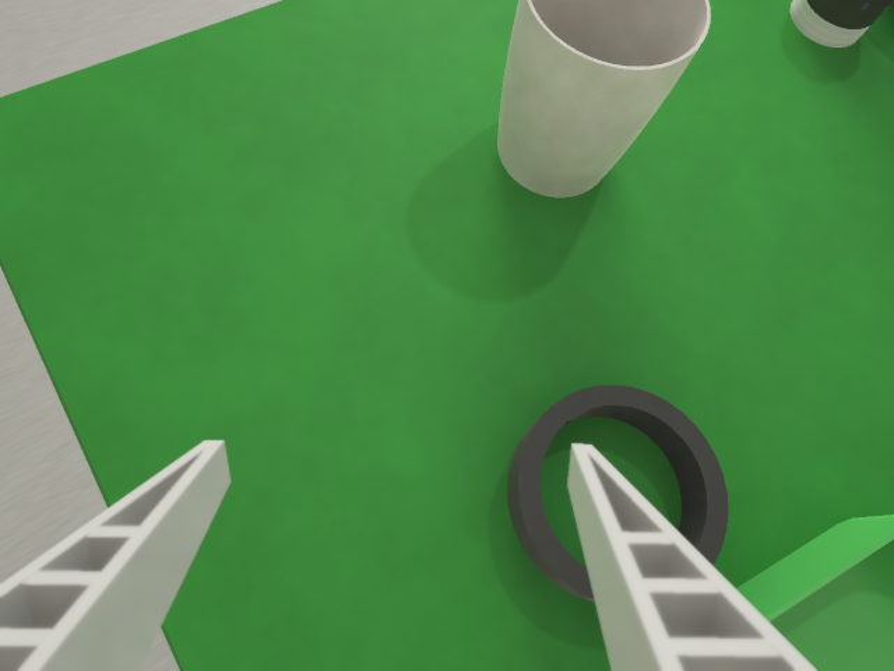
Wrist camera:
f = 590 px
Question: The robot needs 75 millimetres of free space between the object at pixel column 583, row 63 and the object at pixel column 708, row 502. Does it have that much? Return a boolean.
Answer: True

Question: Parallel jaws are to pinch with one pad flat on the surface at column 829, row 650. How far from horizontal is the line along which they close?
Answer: 90 degrees

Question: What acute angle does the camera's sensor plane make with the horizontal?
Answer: 22 degrees

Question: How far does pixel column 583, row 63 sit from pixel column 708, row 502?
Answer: 197 millimetres

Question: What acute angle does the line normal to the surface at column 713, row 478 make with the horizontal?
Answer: 90 degrees

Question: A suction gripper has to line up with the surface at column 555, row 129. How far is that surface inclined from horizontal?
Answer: 86 degrees

